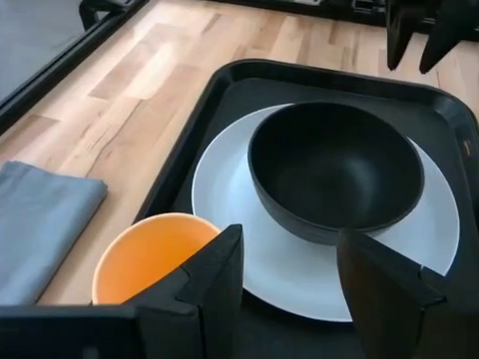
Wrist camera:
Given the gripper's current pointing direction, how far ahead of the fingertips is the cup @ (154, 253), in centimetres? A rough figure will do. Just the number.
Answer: 10
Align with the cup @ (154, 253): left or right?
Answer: left
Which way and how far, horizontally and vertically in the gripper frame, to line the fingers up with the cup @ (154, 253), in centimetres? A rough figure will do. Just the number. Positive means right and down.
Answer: (-8, 7)
